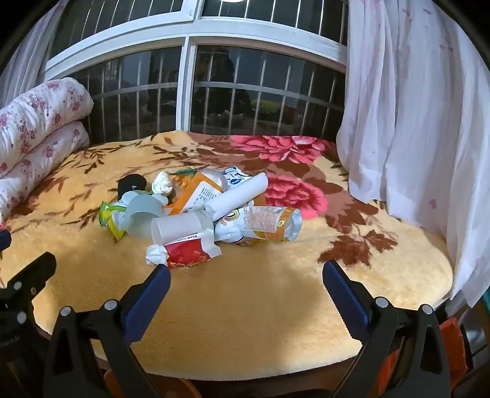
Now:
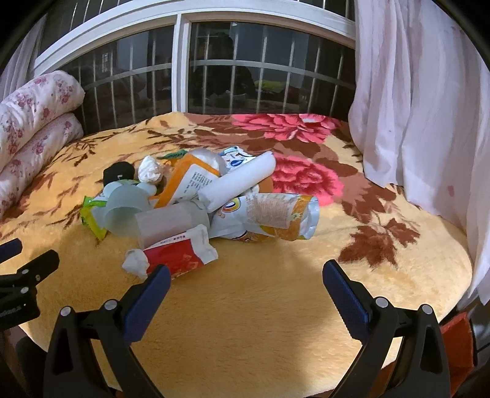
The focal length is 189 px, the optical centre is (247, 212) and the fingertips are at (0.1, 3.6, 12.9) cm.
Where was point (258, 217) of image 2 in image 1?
[252, 225]
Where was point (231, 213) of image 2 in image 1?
[232, 221]
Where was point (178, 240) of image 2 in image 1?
[191, 239]
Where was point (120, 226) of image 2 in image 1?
[136, 228]
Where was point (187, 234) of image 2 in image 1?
[199, 235]
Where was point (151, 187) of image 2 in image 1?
[164, 197]
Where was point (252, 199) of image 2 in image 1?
[248, 211]
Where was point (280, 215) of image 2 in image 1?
[270, 223]
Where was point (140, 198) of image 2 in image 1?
[157, 206]
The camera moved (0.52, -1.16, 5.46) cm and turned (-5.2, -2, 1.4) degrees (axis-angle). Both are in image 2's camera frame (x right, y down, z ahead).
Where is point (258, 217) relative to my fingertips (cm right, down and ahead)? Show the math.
In image 1: (252, 225)
Lens distortion: small
Without the rotation = (252, 225) rotated by (5.2, 2, -1.4) degrees = (259, 208)
Disparity in y = 208 - 217 = -9 px, too small to triangulate
Depth ≈ 19.4 cm
Right of the camera = (x - centre x) × depth / focal length = (258 - 247) × 19.4 / 189 = 1.1 cm
Down from the camera = (y - centre y) × depth / focal length = (217 - 212) × 19.4 / 189 = 0.5 cm
Offset = (right, down, depth) - fingertips = (1.1, 0.5, 19.4) - (0.1, 3.6, 12.9) = (1.0, -3.1, 6.5) cm
Is that point where the fingertips would close? no
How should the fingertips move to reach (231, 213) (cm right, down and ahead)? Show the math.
In image 1: (232, 221)
Lens distortion: small
Without the rotation = (232, 221) rotated by (5.2, 2, -1.4) degrees = (239, 204)
Disparity in y = 204 - 213 = -9 px, too small to triangulate
Depth ≈ 21.2 cm
Right of the camera = (x - centre x) × depth / focal length = (231 - 247) × 21.2 / 189 = -1.8 cm
Down from the camera = (y - centre y) × depth / focal length = (213 - 212) × 21.2 / 189 = 0.1 cm
Offset = (right, down, depth) - fingertips = (-1.8, 0.1, 21.2) - (0.1, 3.6, 12.9) = (-1.9, -3.5, 8.3) cm
Is that point where the fingertips would close? no
